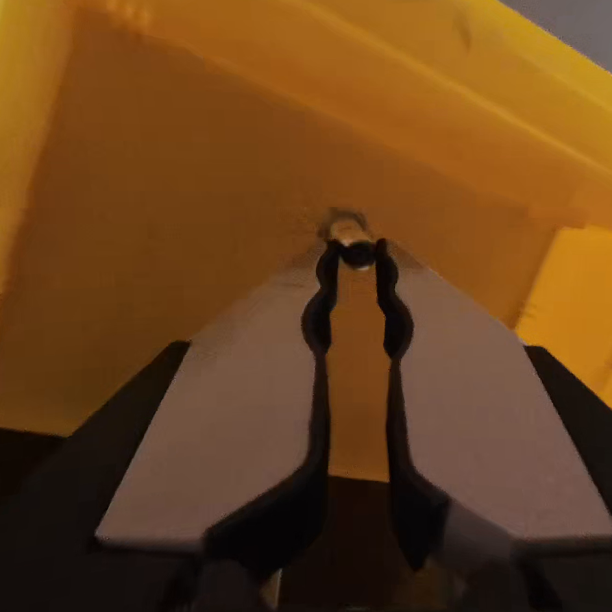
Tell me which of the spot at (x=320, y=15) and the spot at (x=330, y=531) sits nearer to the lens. spot at (x=320, y=15)
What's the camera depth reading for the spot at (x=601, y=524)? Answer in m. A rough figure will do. 0.06
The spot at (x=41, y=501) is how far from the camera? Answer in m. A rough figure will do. 0.07
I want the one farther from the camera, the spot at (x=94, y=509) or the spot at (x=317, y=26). spot at (x=317, y=26)
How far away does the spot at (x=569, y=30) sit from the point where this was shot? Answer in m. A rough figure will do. 0.18
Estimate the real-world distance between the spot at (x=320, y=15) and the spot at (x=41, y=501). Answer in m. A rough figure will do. 0.09
